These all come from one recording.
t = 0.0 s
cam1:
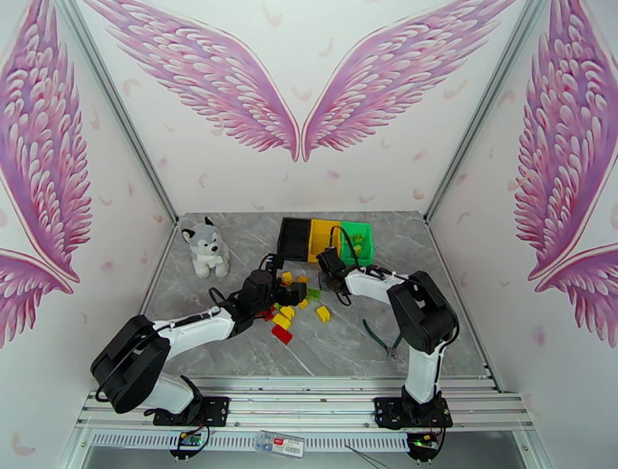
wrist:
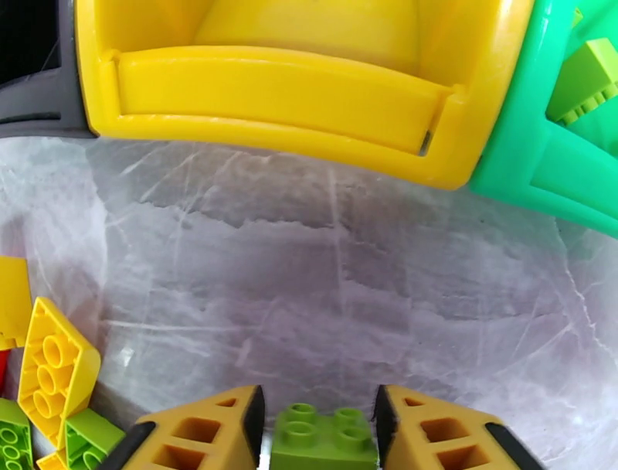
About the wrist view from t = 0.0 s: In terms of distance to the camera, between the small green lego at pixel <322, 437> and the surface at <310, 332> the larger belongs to the surface at <310, 332>.
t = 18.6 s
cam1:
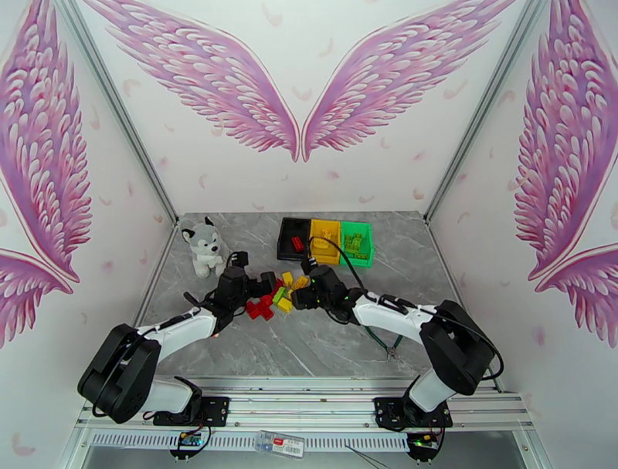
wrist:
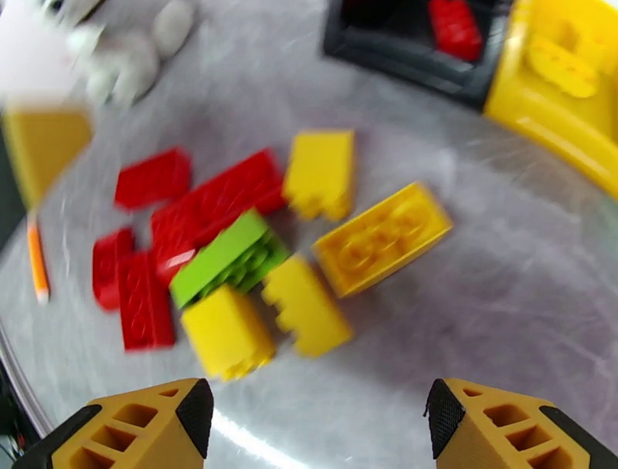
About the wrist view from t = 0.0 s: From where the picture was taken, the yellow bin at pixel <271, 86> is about 7.4 centimeters away.
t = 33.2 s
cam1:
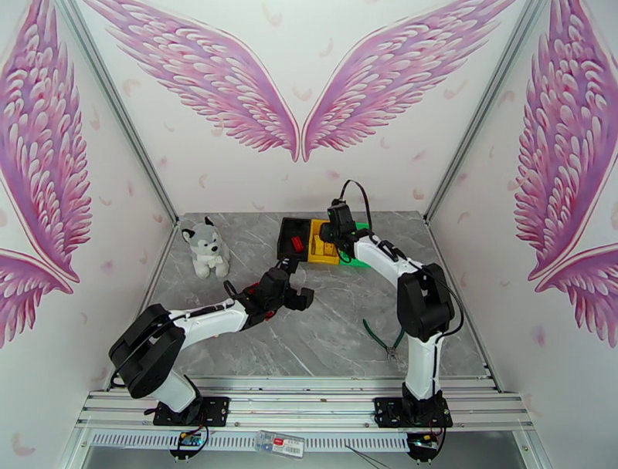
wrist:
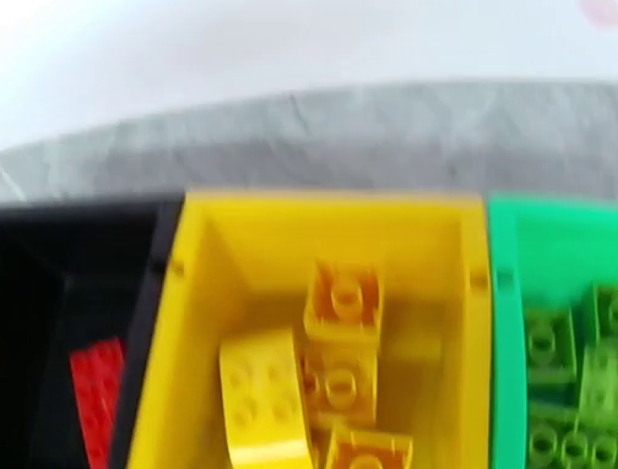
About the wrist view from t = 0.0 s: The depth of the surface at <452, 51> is 7.5 centimeters.
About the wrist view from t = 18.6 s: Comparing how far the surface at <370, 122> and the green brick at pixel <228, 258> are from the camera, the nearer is the green brick at pixel <228, 258>.
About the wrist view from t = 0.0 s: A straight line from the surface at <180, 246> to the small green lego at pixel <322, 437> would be 8.1 centimeters long.
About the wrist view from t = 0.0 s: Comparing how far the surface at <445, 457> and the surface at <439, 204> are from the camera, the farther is the surface at <439, 204>.
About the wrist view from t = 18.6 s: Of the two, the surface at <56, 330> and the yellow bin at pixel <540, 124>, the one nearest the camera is the yellow bin at pixel <540, 124>.
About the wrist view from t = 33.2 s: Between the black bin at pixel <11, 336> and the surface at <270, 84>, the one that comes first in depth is the black bin at pixel <11, 336>.
